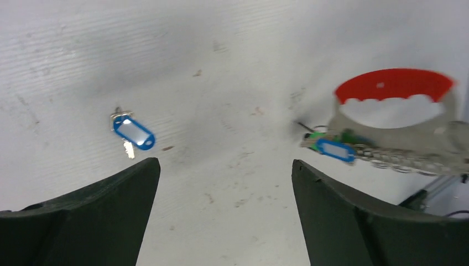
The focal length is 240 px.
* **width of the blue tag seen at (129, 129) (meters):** 0.021
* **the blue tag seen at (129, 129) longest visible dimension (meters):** 0.049
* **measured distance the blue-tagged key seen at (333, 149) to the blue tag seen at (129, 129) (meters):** 0.216
